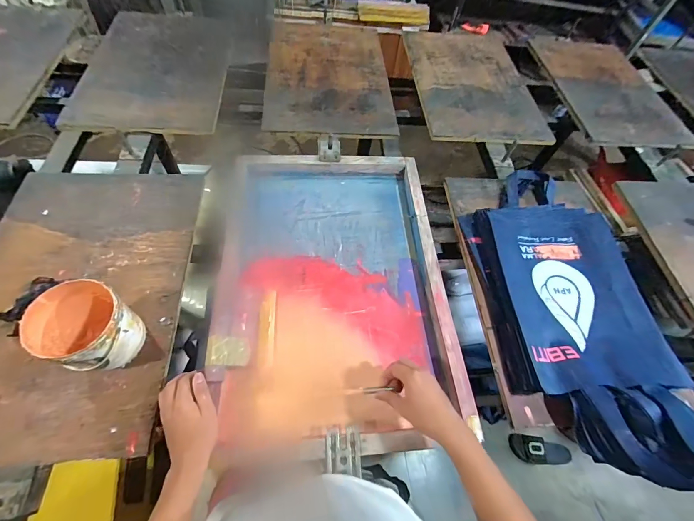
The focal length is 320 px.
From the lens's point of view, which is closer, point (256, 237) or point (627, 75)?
point (256, 237)

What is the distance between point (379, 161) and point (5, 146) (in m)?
2.46

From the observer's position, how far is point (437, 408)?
45.5 cm

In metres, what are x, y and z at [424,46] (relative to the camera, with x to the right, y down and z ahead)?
(0.294, -0.814, 1.223)

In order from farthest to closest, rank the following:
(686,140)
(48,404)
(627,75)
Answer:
(627,75) → (686,140) → (48,404)

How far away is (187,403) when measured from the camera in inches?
18.84

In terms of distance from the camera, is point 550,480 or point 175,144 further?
point 175,144

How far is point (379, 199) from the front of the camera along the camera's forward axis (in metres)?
0.83

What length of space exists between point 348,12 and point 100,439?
221.1 cm

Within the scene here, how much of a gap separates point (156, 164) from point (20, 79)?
58.3 cm

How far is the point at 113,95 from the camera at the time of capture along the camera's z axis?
0.94m

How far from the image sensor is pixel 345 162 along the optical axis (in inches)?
32.36

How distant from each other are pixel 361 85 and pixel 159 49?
0.67 metres

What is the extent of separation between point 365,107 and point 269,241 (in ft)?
1.96

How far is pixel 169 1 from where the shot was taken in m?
1.74

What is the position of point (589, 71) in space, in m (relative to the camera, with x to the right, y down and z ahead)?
(0.997, -0.778, 1.319)

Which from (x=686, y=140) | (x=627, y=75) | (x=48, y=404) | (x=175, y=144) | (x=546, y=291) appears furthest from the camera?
(x=175, y=144)

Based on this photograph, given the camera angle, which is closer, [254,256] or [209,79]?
[254,256]

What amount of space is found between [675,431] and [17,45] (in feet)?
6.85

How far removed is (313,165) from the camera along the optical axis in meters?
0.83

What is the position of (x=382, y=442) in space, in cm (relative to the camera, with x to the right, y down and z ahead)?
(5.7, 29.0, 51.0)

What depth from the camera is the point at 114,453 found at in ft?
1.68

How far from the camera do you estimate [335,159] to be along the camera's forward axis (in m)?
0.82
